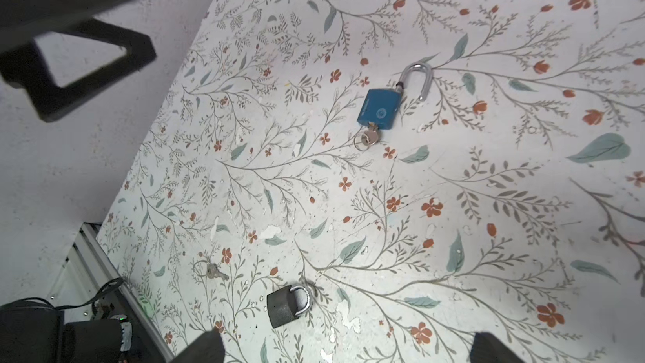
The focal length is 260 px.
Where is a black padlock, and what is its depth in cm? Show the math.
Position in the image: (286, 305)
Opposite edges: (268, 313), (311, 293)
Apparent size = sqrt((311 - 268)**2 + (313 - 293)**2) = 47 px
True size ~ 4.6 cm
Distance = focal length * true size / apparent size = 260 * 4.6 / 47 = 25.4 cm
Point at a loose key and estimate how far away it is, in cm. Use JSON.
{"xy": [213, 270], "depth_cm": 33.4}
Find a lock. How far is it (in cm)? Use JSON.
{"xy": [378, 107], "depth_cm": 26.7}
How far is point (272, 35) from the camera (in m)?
0.409
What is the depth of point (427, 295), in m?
0.214
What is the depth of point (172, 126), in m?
0.480
